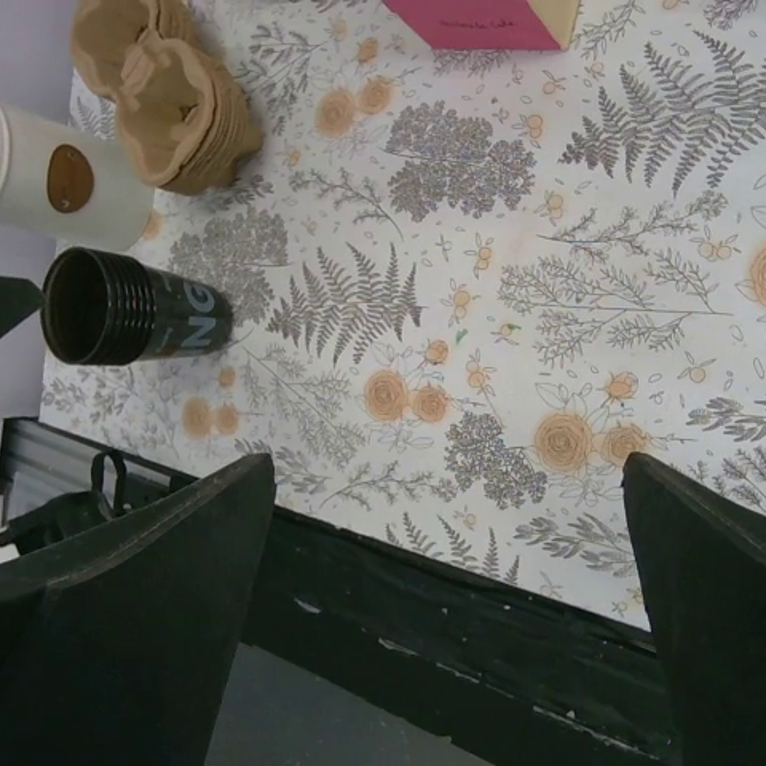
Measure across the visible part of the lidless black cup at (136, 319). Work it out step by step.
Real span ≈ 7.5 cm
Endpoints: (133, 361), (140, 264)
Span in the image = √((140 - 133)² + (361 - 264)²) = 97 px
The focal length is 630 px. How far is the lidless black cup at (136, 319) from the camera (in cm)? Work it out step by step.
Depth = focal length · real span / span in the image = 630 · 7.5 / 97 = 48.7 cm
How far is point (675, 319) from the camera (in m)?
0.394
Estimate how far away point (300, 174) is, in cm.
53.4
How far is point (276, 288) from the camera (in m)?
0.547
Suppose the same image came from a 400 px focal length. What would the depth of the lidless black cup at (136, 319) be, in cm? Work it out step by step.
Depth = focal length · real span / span in the image = 400 · 7.5 / 97 = 30.9 cm
